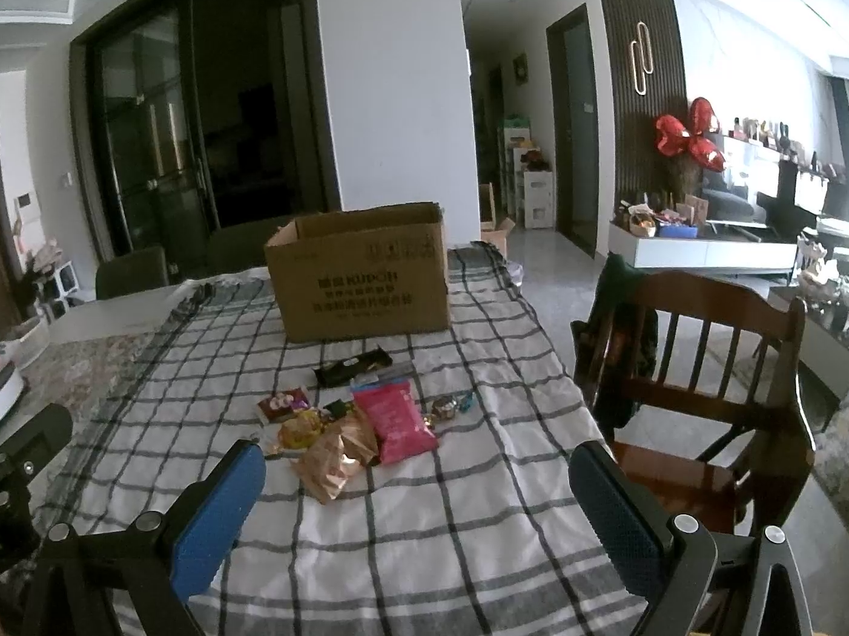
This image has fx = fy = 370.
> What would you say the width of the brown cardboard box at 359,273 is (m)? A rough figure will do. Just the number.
0.23
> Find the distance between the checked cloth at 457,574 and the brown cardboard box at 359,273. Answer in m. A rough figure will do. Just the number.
0.36
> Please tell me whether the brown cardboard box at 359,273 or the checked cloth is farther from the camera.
brown cardboard box
